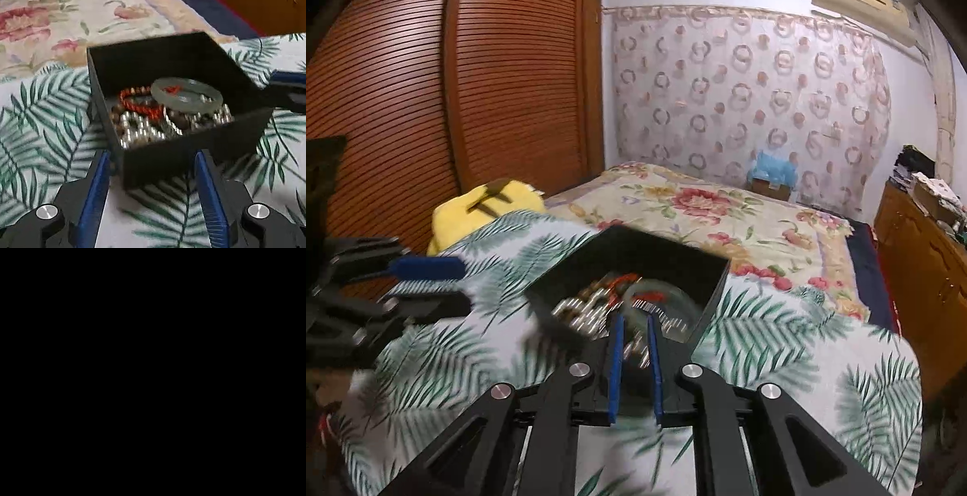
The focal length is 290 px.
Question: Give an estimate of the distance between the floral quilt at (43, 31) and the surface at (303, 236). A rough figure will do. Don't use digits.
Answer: one thousand forty-six millimetres

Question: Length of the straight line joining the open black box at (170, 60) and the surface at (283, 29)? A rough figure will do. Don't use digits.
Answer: one thousand four hundred twenty-five millimetres

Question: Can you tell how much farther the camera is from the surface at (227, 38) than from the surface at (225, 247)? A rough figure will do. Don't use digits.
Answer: eight hundred seventy millimetres

